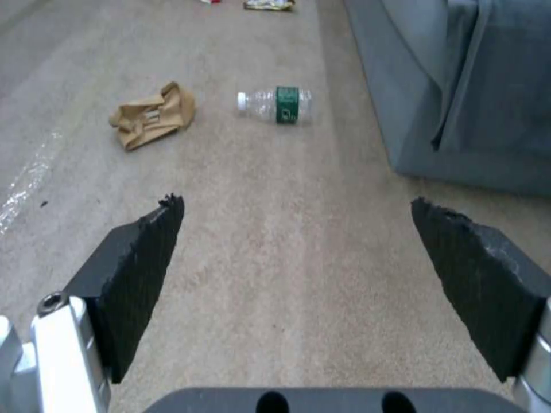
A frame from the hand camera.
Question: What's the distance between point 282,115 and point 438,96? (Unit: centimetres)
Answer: ~31.9cm

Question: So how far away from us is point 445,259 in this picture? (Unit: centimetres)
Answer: ~10.5cm

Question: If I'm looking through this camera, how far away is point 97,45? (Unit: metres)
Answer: ~0.803m

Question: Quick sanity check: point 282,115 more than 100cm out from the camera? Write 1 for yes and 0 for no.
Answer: 0

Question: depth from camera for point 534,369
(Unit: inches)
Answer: ~2.9in

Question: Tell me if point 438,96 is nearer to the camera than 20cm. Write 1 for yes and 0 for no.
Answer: 0

